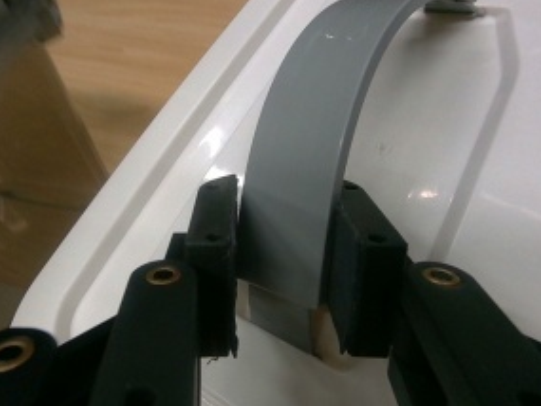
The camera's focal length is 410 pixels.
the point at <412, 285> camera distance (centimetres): 7.4
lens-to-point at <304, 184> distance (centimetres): 9.1
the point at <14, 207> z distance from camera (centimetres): 24.7
